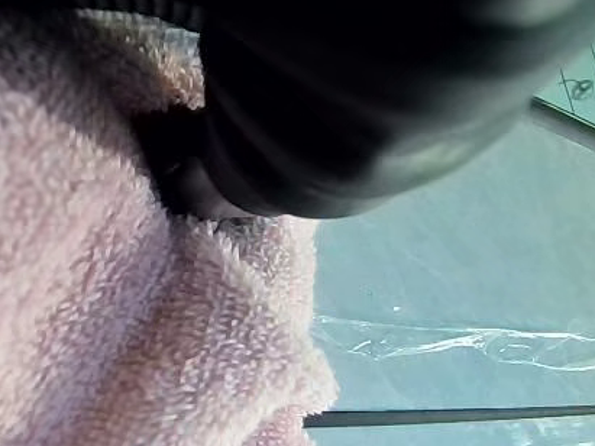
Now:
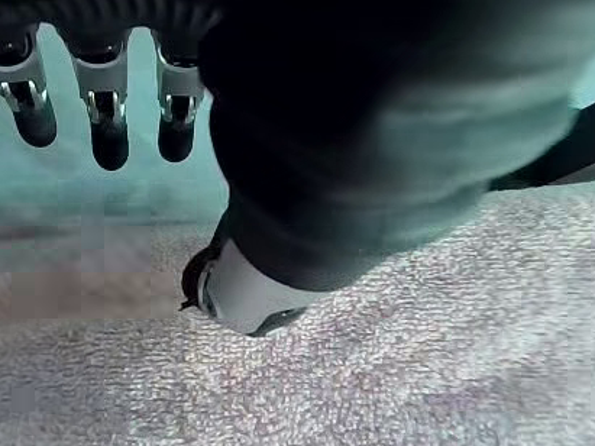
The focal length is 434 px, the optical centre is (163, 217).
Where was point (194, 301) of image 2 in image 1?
on the gripper
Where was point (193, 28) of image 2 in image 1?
on the gripper
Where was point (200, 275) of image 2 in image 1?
on the gripper
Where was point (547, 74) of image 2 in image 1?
on the gripper
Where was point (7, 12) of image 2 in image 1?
on the gripper
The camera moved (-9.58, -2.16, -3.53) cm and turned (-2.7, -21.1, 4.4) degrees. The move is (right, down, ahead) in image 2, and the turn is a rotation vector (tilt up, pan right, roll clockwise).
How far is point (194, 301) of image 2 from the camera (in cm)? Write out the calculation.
Same point in image 1: it moves with the camera, so can't triangulate
Estimated depth: about 11.9 cm
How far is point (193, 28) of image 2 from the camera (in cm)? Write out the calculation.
Same point in image 1: it moves with the camera, so can't triangulate
Estimated depth: about 7.6 cm
